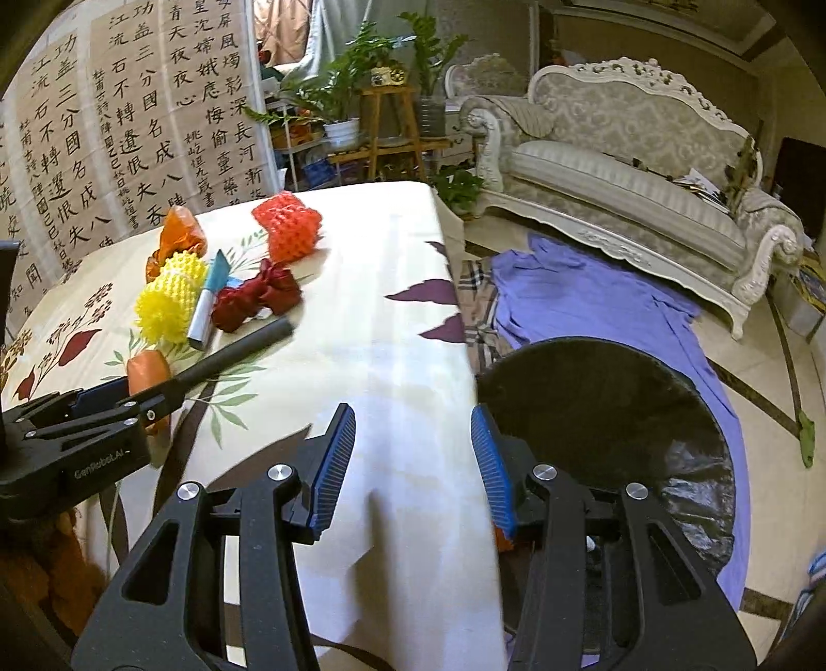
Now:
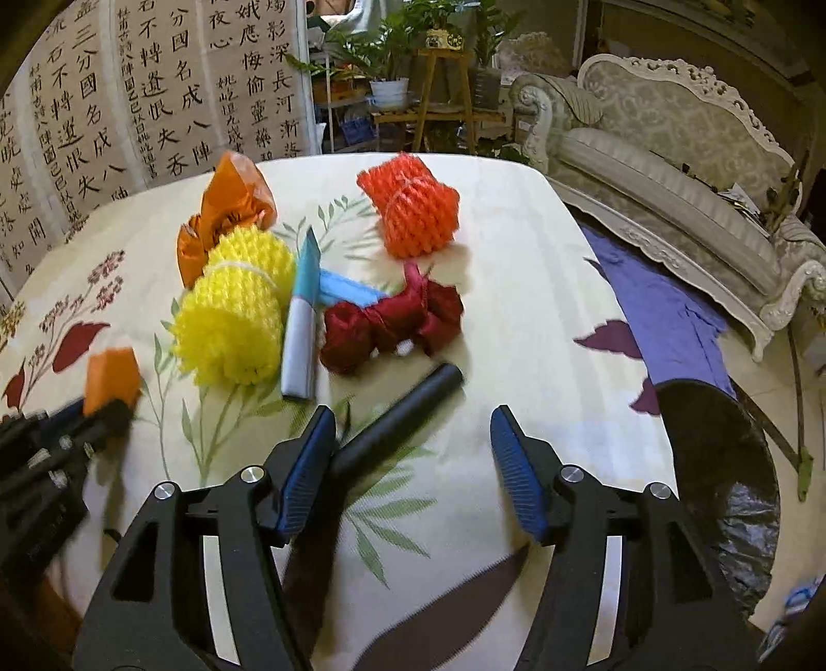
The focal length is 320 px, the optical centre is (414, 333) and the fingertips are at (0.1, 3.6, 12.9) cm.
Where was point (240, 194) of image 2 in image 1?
[182, 233]
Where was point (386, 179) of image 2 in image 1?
[266, 211]
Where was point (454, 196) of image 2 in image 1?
[313, 215]
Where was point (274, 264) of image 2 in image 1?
[195, 272]
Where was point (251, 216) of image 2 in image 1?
[189, 247]
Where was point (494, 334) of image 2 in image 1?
[327, 299]
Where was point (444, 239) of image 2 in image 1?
[305, 245]
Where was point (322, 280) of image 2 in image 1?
[228, 282]
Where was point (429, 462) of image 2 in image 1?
[260, 373]
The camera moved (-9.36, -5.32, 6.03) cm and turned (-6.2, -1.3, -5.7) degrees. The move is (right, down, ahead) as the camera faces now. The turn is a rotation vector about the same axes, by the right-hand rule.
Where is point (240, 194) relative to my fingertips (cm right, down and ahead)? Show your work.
In image 1: (182, 233)
Lens distortion: too large to triangulate
Estimated depth ≈ 16.4 cm
Right of the camera ≈ -10.8 cm
Down from the camera ≈ -8.7 cm
From the fingertips = (right, down, depth) - fingertips = (-10.8, -8.7, 16.4) - (0.1, 3.6, 12.9) = (-10.9, -12.3, 3.5) cm
Would closing now pinch that exact spot? no
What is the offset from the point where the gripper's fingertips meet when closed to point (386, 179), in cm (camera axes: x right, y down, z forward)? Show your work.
In image 1: (266, 211)
Lens distortion: too large to triangulate
Estimated depth ≈ 17.0 cm
Right of the camera ≈ -1.6 cm
Down from the camera ≈ -9.0 cm
From the fingertips = (right, down, depth) - fingertips = (-1.6, -9.0, 17.0) - (0.1, 3.6, 12.9) = (-1.7, -12.6, 4.1) cm
Would closing now pinch that exact spot? no
